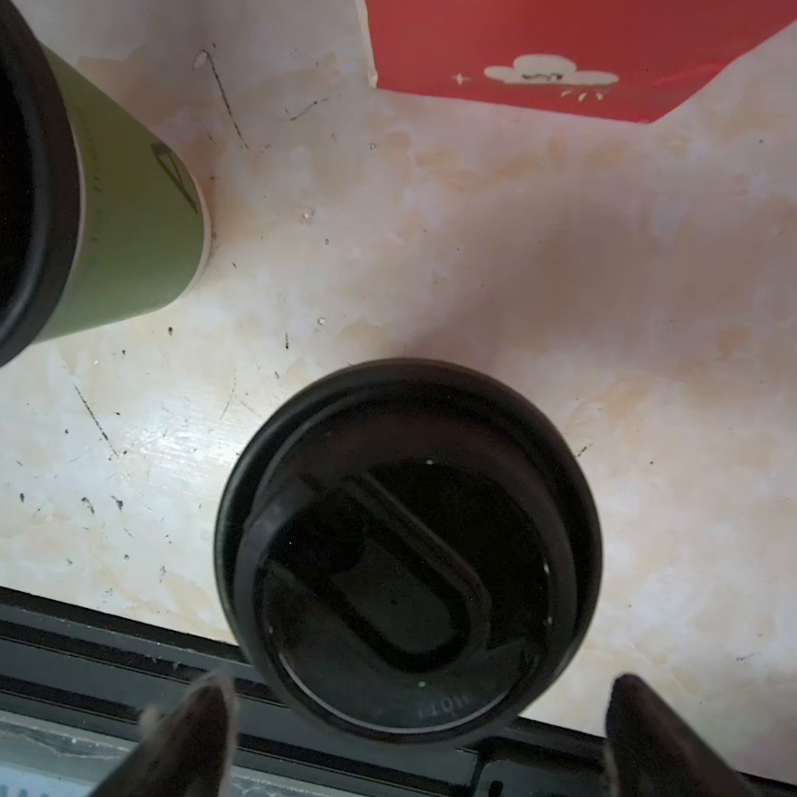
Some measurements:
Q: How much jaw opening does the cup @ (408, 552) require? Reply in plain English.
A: roughly 7.9cm
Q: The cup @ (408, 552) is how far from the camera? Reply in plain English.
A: I'd say 9.5cm.
